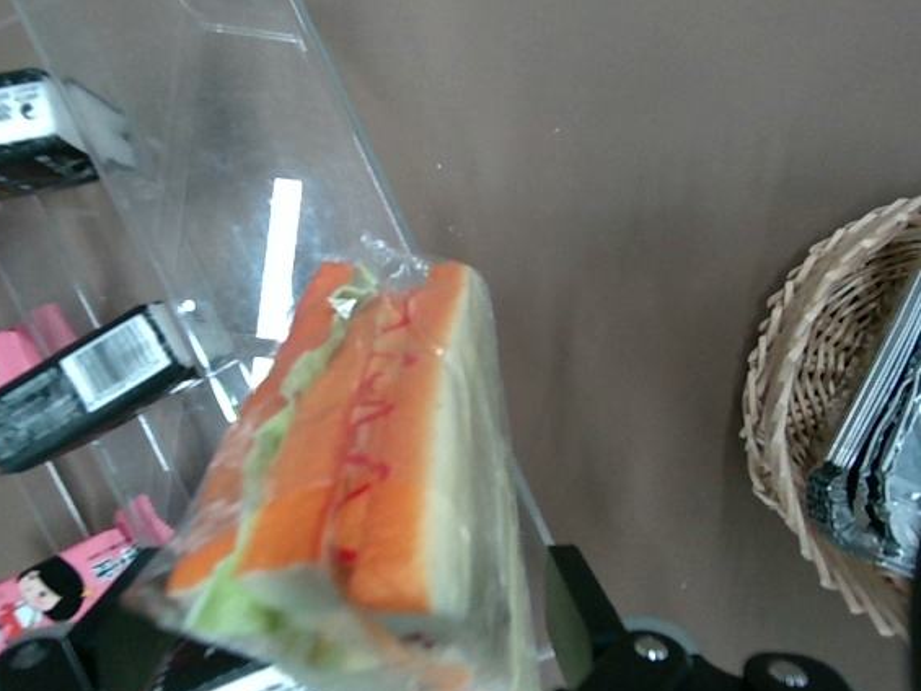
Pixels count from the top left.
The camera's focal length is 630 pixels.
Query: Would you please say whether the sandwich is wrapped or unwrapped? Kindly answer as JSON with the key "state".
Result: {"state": "wrapped"}
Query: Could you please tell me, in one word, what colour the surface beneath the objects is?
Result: Brown
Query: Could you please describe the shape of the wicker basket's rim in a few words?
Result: Curved and rounded
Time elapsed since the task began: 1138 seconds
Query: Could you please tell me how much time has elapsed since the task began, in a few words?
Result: 1138 seconds
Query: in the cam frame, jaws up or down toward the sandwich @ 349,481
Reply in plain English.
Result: Move up in the image.
